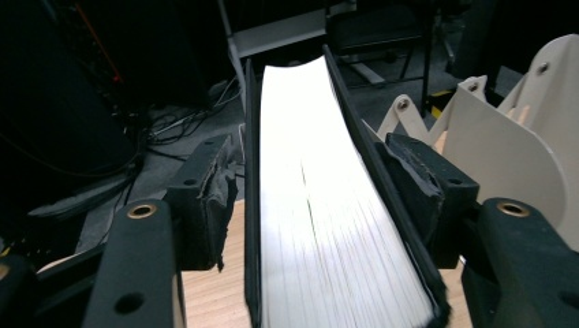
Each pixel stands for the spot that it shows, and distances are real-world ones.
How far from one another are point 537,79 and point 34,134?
5.190 feet

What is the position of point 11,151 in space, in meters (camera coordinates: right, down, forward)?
(-1.122, -0.054, 1.188)

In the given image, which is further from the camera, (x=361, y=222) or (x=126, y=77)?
(x=126, y=77)

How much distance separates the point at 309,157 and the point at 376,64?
2.01 metres

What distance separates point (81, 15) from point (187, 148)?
2.711 feet

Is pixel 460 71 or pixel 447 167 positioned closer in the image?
pixel 447 167

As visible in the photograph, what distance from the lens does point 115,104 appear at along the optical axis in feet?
4.86

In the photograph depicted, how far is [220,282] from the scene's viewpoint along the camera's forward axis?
0.978ft

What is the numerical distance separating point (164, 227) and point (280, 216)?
0.03m

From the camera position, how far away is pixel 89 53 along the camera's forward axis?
58.20 inches

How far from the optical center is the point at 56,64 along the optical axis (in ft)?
3.69

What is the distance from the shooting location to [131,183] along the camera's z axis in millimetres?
1443

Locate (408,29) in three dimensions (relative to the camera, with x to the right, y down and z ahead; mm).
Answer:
(511, -576, 1259)

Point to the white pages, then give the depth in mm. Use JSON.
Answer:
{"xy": [307, 205], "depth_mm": 86}

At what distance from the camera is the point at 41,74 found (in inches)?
44.05

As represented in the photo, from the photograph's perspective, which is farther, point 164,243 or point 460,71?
point 460,71

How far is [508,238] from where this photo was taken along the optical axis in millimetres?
61

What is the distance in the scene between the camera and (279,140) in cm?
10.7
